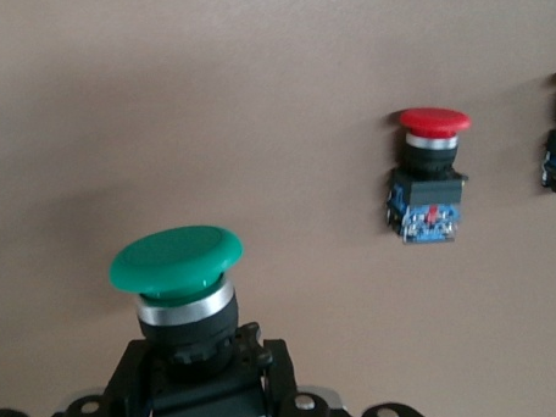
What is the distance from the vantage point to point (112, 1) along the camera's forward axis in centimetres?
23.9

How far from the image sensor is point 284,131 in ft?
0.920

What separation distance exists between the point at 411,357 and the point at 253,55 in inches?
9.63

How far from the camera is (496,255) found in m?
0.338

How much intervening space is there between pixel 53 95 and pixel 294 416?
219 millimetres

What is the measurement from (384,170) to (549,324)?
7.32 inches

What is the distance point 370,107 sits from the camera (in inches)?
11.22

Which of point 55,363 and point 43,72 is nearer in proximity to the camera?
point 43,72

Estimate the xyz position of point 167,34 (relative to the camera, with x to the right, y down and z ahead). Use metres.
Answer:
(-0.060, -0.095, 0.250)

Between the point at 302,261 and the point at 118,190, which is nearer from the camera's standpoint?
the point at 118,190

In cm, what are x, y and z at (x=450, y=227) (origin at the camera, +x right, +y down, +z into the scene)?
(10.2, 1.1, 29.1)

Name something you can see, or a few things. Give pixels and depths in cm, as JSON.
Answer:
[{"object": "red button", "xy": [431, 179], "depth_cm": 28.0}, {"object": "green button", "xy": [178, 262], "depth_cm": 12.7}]

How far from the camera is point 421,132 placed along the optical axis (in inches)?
10.69

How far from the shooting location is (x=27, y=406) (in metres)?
0.318

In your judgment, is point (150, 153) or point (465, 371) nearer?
point (150, 153)

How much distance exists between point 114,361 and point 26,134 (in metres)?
0.162

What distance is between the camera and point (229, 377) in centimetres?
13.4

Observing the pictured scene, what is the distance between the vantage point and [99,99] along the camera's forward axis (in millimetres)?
256
